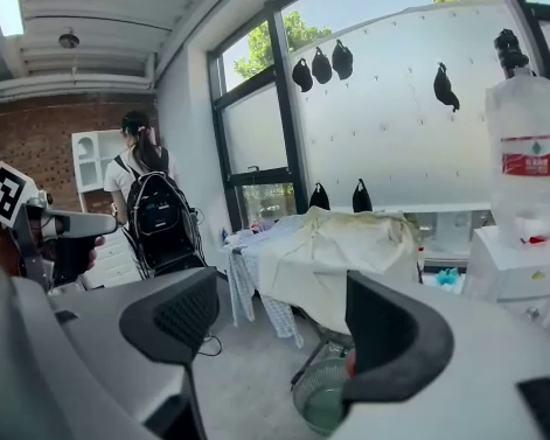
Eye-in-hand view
depth at the cream garment: 487 millimetres.
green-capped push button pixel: Not in frame.
